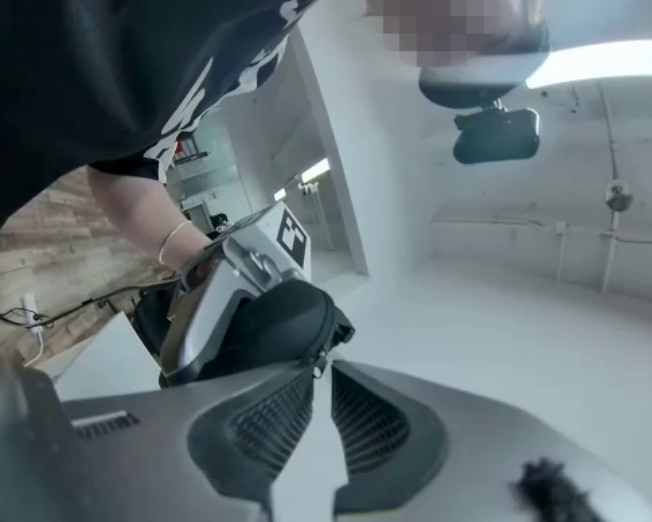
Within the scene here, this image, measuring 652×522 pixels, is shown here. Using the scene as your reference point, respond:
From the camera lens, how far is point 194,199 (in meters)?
4.905

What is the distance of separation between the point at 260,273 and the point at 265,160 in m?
4.890

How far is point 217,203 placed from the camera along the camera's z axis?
508.4cm

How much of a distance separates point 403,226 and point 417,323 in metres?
1.036

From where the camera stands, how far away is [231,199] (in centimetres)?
521.8

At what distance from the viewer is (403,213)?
6.510 ft

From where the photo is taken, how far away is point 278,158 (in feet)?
12.457

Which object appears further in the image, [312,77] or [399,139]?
[399,139]

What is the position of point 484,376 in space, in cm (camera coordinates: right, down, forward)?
(82.4, 60.0, 81.3)

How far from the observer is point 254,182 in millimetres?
4673

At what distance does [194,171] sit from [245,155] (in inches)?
65.81

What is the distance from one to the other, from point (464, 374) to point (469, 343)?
0.807 feet

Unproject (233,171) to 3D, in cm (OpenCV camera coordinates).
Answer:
(-258.0, -248.7, 507.7)

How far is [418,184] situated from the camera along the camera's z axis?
2.013 meters

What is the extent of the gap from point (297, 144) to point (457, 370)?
3.506 meters

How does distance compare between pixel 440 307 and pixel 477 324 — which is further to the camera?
pixel 440 307

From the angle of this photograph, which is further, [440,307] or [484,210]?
[484,210]

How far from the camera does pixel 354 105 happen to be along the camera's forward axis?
1.527 m

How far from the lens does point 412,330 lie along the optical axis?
1.353 m

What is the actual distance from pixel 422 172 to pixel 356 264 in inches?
49.65

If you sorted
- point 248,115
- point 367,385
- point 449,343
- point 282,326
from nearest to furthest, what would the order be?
point 367,385 < point 282,326 < point 449,343 < point 248,115

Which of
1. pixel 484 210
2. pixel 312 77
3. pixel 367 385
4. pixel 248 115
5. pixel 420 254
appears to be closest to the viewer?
pixel 367 385

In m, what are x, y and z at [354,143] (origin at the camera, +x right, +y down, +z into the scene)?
(0.244, -1.017, 1.597)
